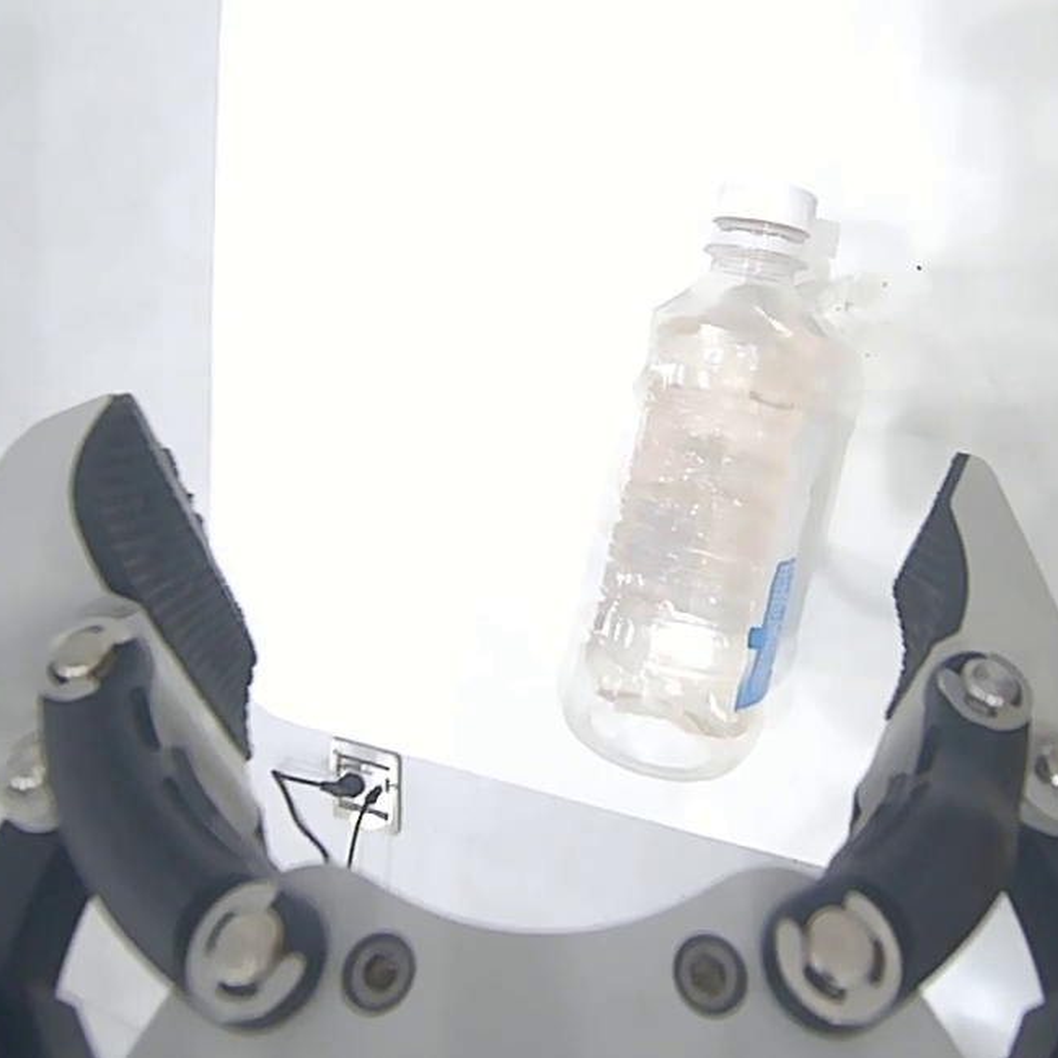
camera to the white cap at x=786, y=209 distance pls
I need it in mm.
Close to 252 millimetres.
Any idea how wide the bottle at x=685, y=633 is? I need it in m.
0.066 metres
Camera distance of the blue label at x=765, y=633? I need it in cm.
Depth: 23.7 centimetres.
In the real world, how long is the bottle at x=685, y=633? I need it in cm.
Looks like 21.3 centimetres.
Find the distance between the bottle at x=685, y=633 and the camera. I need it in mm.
I'd say 284 millimetres.
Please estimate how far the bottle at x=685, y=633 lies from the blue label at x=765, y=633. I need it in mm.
That's roughly 51 millimetres.
